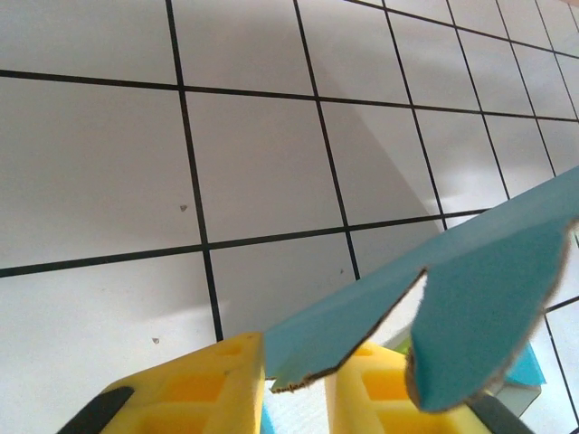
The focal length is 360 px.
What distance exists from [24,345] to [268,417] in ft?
0.40

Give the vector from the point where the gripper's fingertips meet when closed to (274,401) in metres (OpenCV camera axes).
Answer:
(-0.009, 0.068, 0.105)

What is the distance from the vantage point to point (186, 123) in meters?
0.22

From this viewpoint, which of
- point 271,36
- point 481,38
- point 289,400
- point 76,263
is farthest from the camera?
point 481,38

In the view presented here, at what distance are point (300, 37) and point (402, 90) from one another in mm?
102

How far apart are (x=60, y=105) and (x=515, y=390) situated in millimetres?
361

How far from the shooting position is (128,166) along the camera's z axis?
0.638 feet

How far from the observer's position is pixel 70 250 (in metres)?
0.17

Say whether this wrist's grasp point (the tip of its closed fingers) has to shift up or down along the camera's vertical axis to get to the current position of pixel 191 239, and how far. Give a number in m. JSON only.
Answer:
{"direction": "up", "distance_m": 0.023}

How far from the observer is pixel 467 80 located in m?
0.36

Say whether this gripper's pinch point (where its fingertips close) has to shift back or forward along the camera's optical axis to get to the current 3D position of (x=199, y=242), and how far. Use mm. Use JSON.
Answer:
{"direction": "forward", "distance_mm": 108}

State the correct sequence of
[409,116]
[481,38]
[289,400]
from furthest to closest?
1. [481,38]
2. [409,116]
3. [289,400]

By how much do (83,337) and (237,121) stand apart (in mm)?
149

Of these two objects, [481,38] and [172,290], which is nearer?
[172,290]

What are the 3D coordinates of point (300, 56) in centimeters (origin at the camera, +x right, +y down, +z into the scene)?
(1.0, -12.3, 26.9)

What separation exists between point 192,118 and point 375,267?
0.516ft

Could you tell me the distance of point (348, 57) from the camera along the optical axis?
29.2 cm

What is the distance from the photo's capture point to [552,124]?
42.1 centimetres

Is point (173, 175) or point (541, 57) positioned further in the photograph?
point (541, 57)

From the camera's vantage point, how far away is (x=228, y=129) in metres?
0.23

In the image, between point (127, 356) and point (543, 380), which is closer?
point (127, 356)

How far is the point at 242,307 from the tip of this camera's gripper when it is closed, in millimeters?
115

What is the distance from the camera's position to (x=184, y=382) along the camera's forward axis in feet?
0.23

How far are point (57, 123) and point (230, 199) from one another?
98mm

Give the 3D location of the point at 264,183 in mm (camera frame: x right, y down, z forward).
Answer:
(-15, -23, 229)

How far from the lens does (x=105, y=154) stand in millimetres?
191

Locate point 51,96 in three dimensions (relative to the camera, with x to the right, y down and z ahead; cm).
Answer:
(-12.4, -6.4, 18.5)
